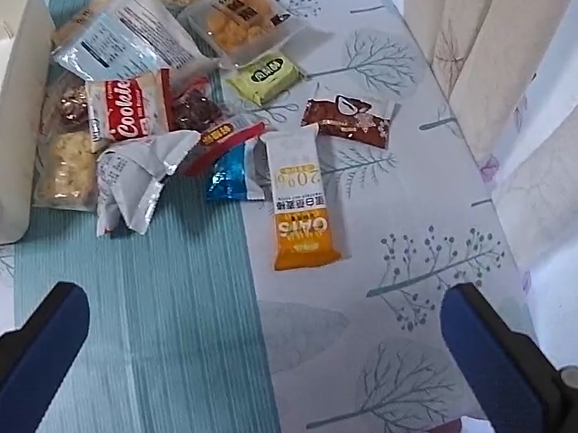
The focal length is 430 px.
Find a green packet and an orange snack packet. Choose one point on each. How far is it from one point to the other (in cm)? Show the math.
Green packet: at (272, 72), depth ≈ 42.1 cm
Orange snack packet: at (304, 237), depth ≈ 34.0 cm
Offset across the image ≈ 15.1 cm
Depth offset = 42.1 - 34.0 = 8.1 cm
Straight-line distance = sqrt(offset across the image^2 + depth offset^2) = sqrt(15.1^2 + 8.1^2) = 17.1 cm
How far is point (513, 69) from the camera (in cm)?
28.2
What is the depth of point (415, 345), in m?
0.311
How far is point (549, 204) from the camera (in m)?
0.257
